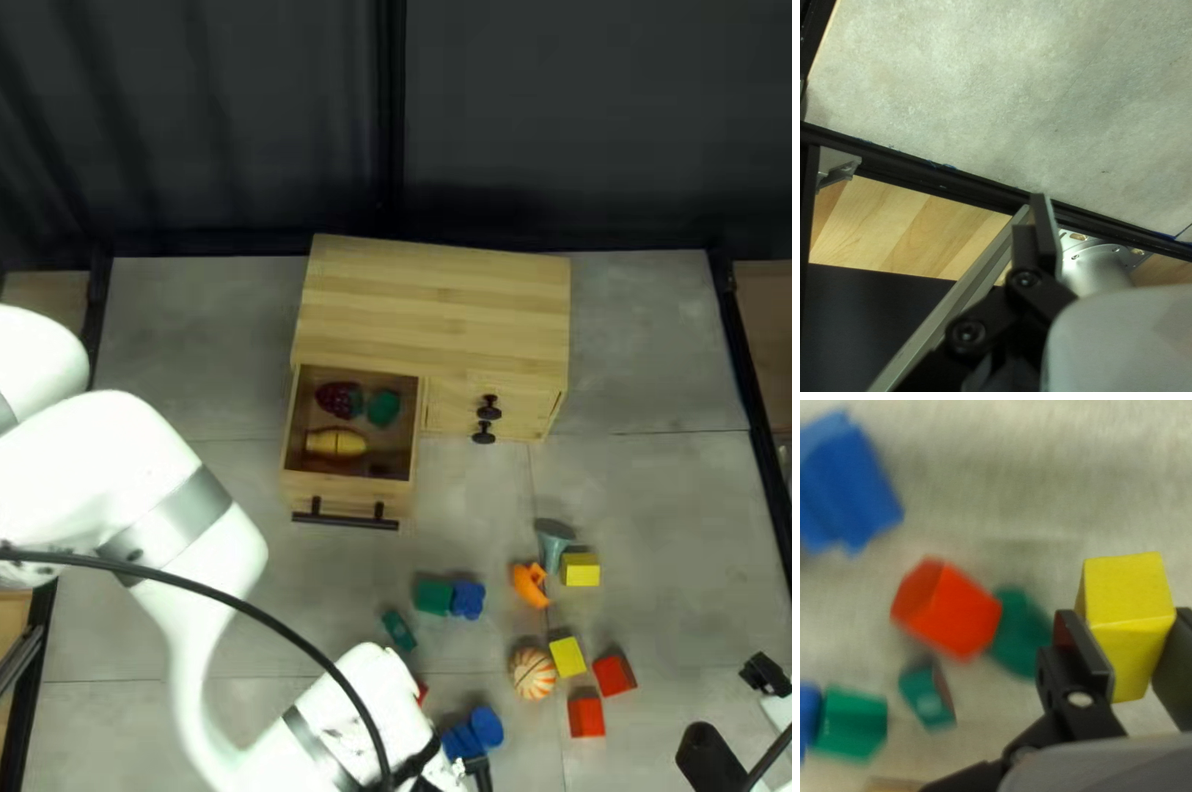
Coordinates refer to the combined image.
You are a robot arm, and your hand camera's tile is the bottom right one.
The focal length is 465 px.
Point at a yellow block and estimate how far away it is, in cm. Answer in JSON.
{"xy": [1127, 603], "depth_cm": 14.8}
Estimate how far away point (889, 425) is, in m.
0.18
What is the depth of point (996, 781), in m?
0.10
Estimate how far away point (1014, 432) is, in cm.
18.2
